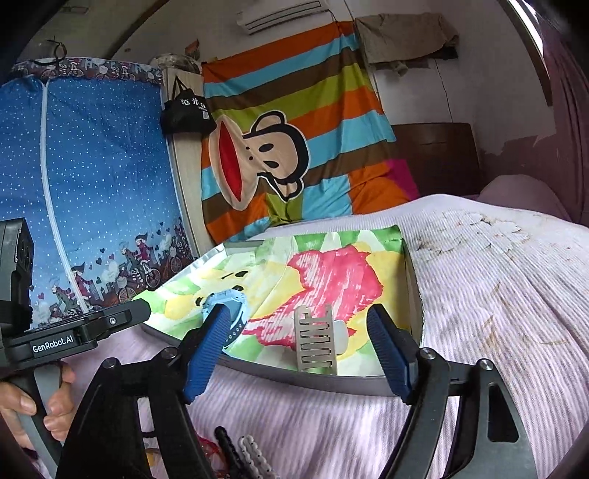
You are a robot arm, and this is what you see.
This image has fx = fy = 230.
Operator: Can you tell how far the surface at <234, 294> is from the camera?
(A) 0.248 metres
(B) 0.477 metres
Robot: (A) 0.248 metres
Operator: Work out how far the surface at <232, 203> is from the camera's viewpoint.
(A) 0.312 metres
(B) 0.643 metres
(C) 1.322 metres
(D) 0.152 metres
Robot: (C) 1.322 metres
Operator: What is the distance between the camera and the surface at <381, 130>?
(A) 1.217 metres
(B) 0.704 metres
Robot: (A) 1.217 metres
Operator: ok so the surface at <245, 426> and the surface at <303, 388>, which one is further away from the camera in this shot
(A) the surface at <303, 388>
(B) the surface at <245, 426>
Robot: (A) the surface at <303, 388>
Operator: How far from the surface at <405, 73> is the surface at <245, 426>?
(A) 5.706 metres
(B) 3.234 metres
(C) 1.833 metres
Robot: (C) 1.833 metres
